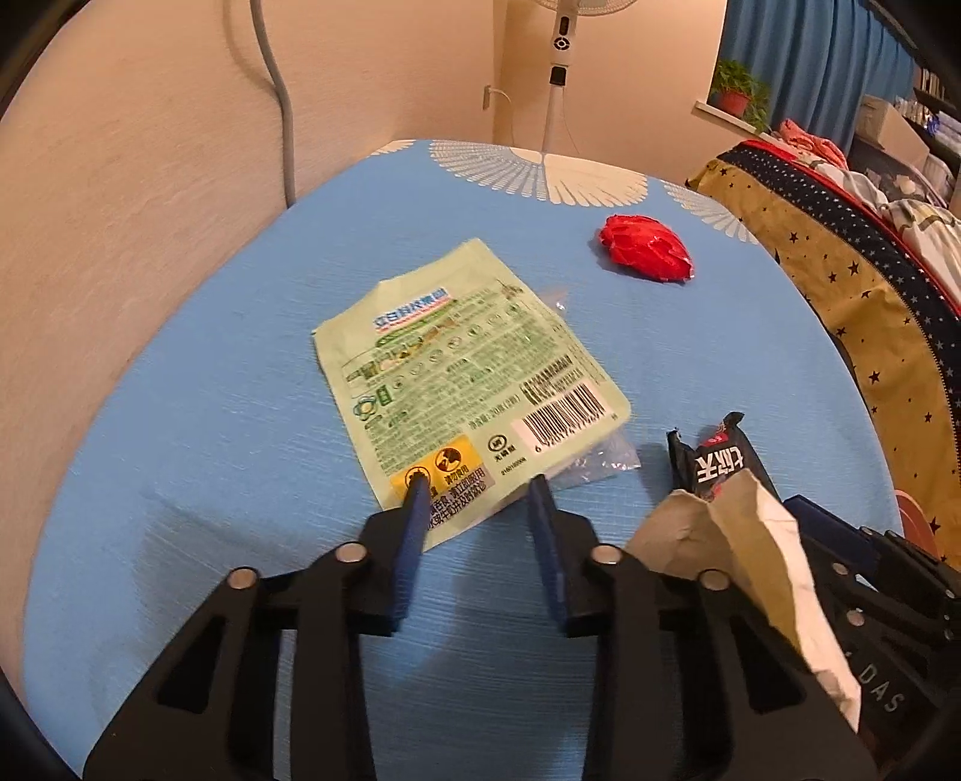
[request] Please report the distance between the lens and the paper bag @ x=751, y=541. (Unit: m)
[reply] Roughly 0.065 meters from the viewpoint.
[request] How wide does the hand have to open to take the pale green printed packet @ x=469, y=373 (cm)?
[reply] Something like 10.3 centimeters.
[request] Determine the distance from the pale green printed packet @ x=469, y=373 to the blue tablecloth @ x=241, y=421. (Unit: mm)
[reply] Around 101 millimeters, point to point.
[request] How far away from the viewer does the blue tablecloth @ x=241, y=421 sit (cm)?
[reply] Roughly 13.4 centimeters.
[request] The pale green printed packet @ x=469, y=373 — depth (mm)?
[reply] Looks like 150 millimeters.
